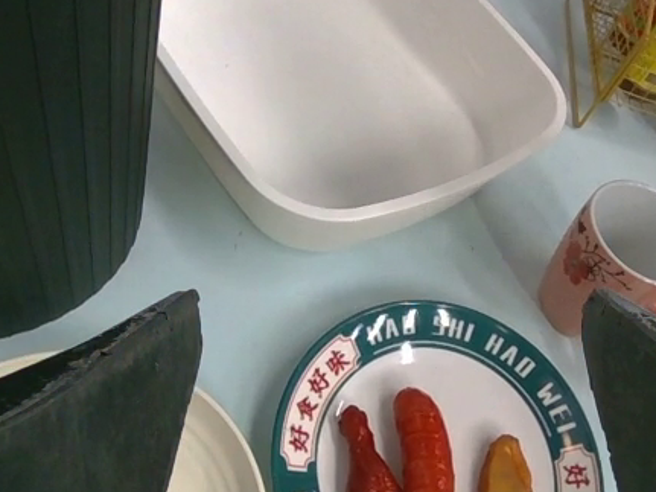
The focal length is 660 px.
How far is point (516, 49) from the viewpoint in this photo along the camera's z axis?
0.515 m

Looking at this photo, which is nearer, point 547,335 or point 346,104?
point 547,335

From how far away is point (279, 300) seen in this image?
0.438m

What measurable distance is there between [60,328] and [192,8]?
0.308 metres

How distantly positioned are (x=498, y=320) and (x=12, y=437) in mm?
413

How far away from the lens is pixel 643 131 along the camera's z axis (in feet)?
2.017

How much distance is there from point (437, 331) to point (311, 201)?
0.134 metres

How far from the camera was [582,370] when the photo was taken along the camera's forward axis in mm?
452

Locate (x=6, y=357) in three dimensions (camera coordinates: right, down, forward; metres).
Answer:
(-0.177, 0.062, 0.386)

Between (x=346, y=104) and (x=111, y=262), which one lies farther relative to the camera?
(x=346, y=104)

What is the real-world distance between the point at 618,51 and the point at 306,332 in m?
0.430

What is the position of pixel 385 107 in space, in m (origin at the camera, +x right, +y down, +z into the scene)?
(0.051, -0.119, 0.556)

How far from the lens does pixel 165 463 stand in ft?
0.435

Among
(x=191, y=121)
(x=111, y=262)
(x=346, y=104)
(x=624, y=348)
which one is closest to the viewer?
(x=624, y=348)

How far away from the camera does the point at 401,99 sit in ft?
1.850

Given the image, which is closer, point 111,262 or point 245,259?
point 111,262

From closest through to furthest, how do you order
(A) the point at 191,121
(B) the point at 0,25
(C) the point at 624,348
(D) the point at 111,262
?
(C) the point at 624,348, (B) the point at 0,25, (D) the point at 111,262, (A) the point at 191,121

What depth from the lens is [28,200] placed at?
29.7cm

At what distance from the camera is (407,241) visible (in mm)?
485

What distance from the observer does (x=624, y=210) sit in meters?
0.427

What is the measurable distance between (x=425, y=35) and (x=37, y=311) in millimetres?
397

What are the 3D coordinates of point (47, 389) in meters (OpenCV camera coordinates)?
(-0.038, 0.020, 0.095)

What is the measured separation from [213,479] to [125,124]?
18.9cm
